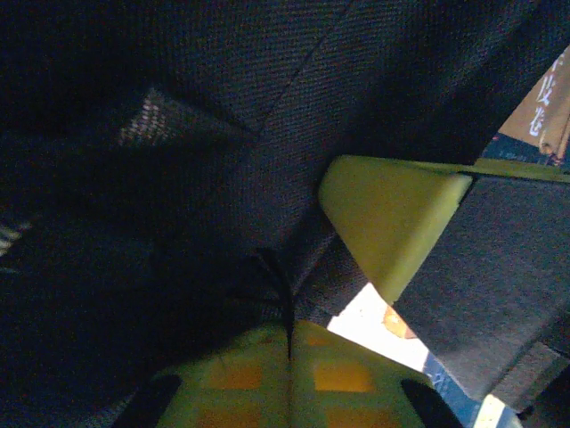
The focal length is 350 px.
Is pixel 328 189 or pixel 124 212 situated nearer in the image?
pixel 124 212

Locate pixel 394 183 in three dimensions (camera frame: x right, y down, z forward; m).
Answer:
(0.025, -0.007, 0.080)

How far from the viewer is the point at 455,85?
0.302 feet

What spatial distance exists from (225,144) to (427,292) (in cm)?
5.7

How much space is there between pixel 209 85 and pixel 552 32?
8.6 cm

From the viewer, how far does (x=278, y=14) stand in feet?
0.237

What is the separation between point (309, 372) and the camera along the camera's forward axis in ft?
0.215

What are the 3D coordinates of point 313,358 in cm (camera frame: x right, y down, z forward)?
(0.6, 2.9, 7.0)

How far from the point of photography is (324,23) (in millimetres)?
79

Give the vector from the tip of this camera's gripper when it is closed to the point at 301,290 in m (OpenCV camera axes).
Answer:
(0.004, -0.012, 0.009)

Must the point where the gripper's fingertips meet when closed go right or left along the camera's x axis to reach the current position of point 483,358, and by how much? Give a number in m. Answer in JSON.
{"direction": "right", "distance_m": 0.045}

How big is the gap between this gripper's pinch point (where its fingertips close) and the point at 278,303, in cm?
1.1

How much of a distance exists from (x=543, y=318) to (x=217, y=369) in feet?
0.230

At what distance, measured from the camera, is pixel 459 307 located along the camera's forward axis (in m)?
0.078

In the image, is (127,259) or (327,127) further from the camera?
(327,127)

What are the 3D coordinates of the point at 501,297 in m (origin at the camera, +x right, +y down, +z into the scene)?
(0.048, 0.018, 0.075)

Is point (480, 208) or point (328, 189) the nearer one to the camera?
point (480, 208)

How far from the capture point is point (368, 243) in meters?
0.085

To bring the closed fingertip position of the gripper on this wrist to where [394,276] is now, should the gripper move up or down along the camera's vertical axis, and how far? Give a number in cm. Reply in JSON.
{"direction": "up", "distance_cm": 2.0}

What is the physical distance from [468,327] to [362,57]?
0.233 feet

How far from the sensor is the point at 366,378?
0.221ft

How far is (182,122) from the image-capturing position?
6.4 centimetres

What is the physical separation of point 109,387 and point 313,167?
74mm

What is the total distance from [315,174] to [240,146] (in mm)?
27

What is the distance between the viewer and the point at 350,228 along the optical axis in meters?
0.090
